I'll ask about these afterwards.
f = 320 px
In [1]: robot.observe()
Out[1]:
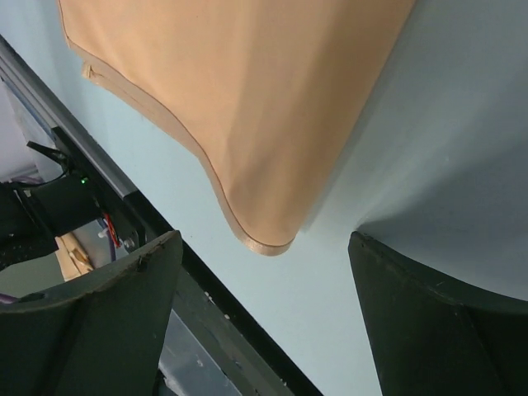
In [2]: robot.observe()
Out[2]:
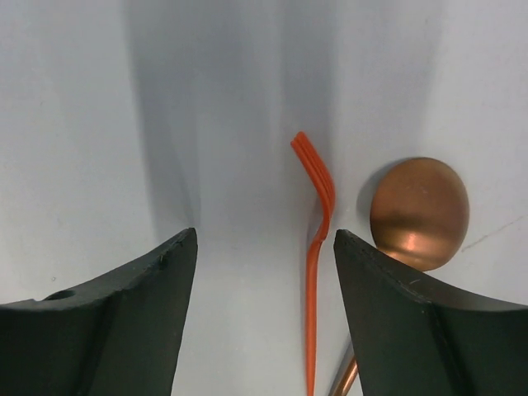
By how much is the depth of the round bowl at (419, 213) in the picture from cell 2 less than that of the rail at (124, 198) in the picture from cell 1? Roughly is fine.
0.21 m.
